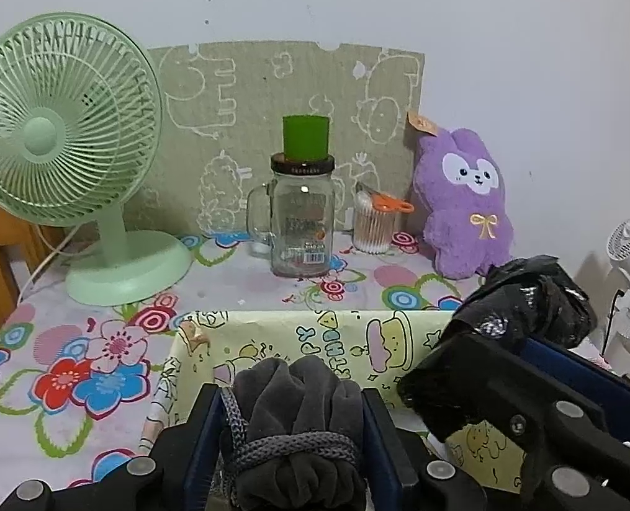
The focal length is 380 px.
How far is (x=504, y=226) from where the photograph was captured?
472 millimetres

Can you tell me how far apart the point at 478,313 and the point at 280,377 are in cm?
6.6

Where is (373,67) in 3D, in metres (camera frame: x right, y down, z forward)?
(0.085, -0.265, 0.488)

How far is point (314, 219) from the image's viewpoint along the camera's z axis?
1.396 feet

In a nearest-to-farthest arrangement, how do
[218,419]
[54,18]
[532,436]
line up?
[532,436] → [218,419] → [54,18]

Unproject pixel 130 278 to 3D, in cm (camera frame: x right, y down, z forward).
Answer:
(-21.3, 2.3, 40.4)

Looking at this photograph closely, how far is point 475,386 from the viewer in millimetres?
93

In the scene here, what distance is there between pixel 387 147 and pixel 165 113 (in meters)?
0.320

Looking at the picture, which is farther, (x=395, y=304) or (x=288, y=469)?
(x=395, y=304)

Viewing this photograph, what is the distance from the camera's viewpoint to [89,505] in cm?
5.7

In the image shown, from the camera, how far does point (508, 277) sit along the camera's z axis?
0.415 ft

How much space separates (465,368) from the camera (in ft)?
0.324

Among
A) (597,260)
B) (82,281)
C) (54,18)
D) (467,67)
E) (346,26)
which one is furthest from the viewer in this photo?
(597,260)

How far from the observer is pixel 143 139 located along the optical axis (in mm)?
308

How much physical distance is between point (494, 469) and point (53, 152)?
40.5cm

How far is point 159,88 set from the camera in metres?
0.294

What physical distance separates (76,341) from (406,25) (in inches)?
22.58

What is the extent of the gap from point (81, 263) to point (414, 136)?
1.635 ft

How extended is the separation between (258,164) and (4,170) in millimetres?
342

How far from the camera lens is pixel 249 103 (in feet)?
1.614

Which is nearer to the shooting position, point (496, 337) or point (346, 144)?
point (496, 337)

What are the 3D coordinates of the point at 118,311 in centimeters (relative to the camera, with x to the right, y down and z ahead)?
(-21.6, 5.8, 37.8)

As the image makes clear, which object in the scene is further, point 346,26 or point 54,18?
point 346,26
